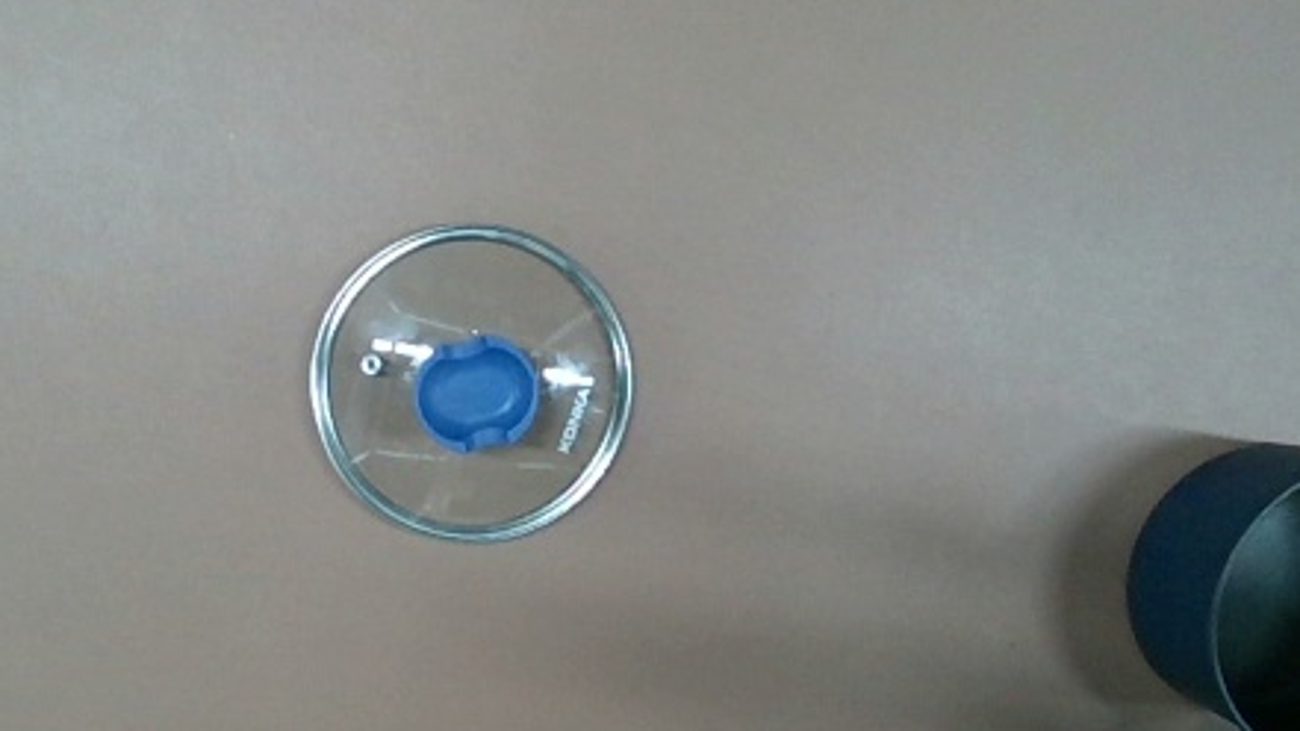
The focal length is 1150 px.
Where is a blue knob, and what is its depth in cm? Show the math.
Pixel: (476, 393)
Opposite edges: (417, 394), (537, 394)
Size in pixels = 537 - 417 = 120 px
Physical size ~ 6.0 cm
Depth = focal length * physical size / size in pixels = 1150 * 6.0 / 120 = 57.5 cm
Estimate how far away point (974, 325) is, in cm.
63.3
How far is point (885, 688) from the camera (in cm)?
65.8
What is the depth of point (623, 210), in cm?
61.5
